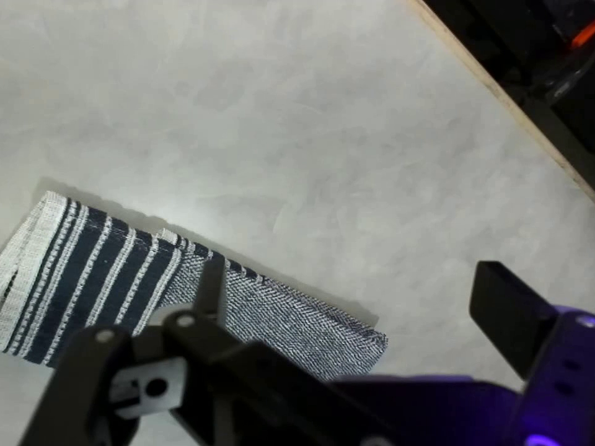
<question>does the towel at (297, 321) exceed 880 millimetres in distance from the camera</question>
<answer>no</answer>
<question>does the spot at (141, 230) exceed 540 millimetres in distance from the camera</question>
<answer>no</answer>
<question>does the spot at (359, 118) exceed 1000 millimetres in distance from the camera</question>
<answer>no</answer>
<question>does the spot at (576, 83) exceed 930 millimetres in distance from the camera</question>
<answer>no</answer>
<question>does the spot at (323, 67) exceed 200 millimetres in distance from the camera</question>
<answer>yes</answer>
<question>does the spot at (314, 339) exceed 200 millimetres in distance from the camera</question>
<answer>yes</answer>
